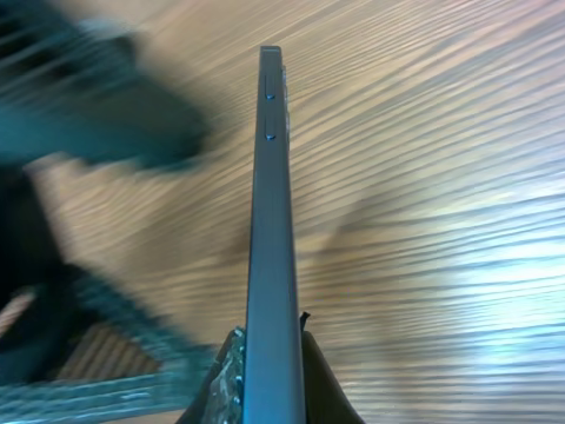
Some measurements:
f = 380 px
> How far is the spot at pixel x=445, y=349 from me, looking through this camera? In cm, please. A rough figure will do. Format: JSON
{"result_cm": 20}
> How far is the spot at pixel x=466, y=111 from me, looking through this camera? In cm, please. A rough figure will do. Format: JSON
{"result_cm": 24}
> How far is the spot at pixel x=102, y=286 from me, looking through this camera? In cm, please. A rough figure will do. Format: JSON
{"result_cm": 15}
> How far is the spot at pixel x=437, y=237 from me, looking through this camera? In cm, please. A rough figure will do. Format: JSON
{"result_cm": 22}
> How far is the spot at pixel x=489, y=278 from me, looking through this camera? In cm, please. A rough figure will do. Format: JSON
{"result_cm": 20}
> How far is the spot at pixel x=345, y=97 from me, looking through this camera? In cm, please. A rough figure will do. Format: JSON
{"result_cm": 29}
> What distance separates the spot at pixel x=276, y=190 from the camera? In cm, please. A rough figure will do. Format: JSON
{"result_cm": 9}
